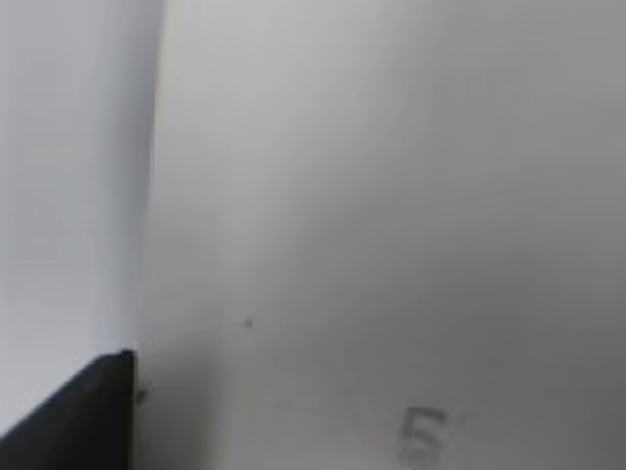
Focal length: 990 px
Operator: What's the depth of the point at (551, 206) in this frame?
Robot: ~9.7 cm
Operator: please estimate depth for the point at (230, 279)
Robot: ~10.3 cm
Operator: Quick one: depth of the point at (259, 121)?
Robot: ~10.0 cm
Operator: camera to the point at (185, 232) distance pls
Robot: ~10.3 cm
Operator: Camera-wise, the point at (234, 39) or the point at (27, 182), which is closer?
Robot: the point at (234, 39)
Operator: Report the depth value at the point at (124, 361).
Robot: ~11.6 cm
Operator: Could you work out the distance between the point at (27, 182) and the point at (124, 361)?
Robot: ~3.6 cm
